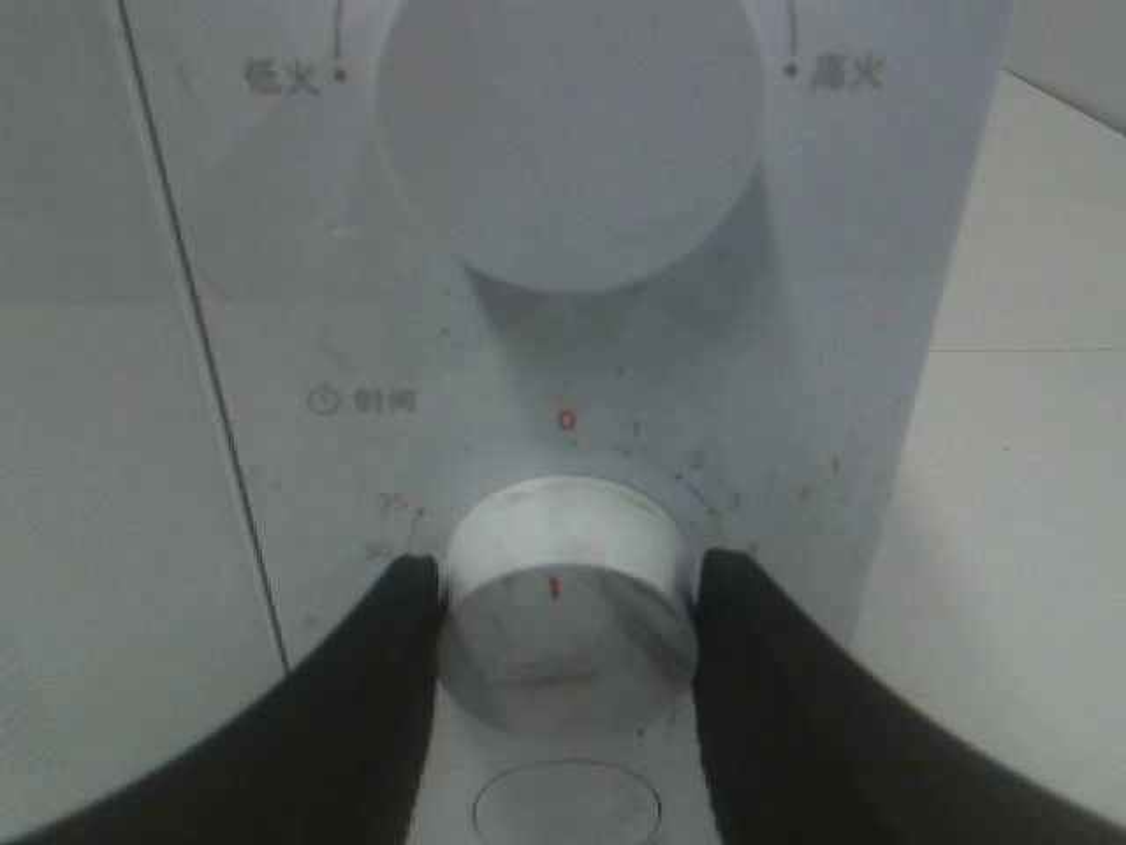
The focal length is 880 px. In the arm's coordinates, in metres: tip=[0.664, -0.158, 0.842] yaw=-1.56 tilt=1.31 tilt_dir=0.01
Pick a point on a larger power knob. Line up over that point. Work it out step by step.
Larger power knob: at (572, 132)
Spot straight below the gripper: (562, 616)
Error right in the image ~ -0.001 m
Error up in the image ~ 0.003 m
Image right, in the arm's axes = (cos(yaw), sin(yaw)) = (cos(-1.56), sin(-1.56)) = (0.011, -1.000)
Image up, in the arm's axes = (-sin(yaw), cos(yaw)) = (1.000, 0.011)
Move = error right * image right + error up * image up = -0.001 * (0.011, -1.000) + 0.003 * (1.000, 0.011) = (0.003, 0.001) m
New position = tip + move = (0.664, -0.158) + (0.003, 0.001) = (0.667, -0.157) m
Distance to move = sqrt(0.003**2 + 0.001**2) = 0.003 m
Lined up before the move (within 0.02 m)? 0.003 < 0.02, so yes
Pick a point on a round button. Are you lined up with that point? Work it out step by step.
Round button: at (567, 812)
Spot straight below the gripper: (562, 616)
Error right in the image ~ 0.004 m
Error up in the image ~ 0.010 m, after correcting for the viewing angle (in raw pixels, the point is below the landing spot)
Image right, in the arm's axes = (cos(yaw), sin(yaw)) = (cos(-1.56), sin(-1.56)) = (0.011, -1.000)
Image up, in the arm's axes = (-sin(yaw), cos(yaw)) = (1.000, 0.011)
Move = error right * image right + error up * image up = 0.004 * (0.011, -1.000) + 0.010 * (1.000, 0.011) = (0.010, -0.004) m
New position = tip + move = (0.664, -0.158) + (0.010, -0.004) = (0.674, -0.162) m
Distance to move = sqrt(0.010**2 + (-0.004)**2) = 0.011 m
Lined up (within 0.02 m)? 0.011 < 0.02, so yes
